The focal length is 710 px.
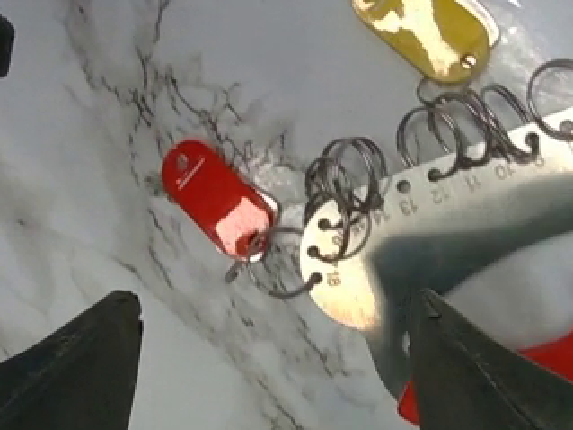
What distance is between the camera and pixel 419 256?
21.9 centimetres

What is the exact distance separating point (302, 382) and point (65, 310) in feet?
0.325

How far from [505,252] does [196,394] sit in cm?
11.8

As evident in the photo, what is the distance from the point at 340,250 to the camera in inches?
9.00

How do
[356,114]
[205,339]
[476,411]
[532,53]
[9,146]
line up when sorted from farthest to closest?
[9,146] → [205,339] → [356,114] → [532,53] → [476,411]

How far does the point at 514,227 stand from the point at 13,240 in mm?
191

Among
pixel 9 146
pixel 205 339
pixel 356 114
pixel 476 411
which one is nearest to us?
pixel 476 411

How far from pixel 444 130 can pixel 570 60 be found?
0.041 metres

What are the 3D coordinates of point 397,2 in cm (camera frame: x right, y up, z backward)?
(3.4, 6.5, -21.6)

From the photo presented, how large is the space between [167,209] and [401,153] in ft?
0.284

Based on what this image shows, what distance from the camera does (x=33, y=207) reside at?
0.277m

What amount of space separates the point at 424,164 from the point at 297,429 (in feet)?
0.318

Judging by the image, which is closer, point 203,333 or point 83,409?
point 83,409

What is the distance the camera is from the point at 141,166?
257 millimetres

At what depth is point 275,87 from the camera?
23.6 cm

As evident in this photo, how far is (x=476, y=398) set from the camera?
91mm

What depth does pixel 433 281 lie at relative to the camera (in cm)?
21.7

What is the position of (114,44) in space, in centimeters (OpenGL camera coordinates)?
(-6.4, 6.3, -26.1)

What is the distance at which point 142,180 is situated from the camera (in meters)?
0.257

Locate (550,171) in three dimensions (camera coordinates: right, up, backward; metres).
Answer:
(0.077, 0.013, -0.203)

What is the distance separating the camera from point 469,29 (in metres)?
0.209

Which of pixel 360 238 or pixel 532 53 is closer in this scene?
pixel 532 53

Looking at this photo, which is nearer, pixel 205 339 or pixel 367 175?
pixel 367 175
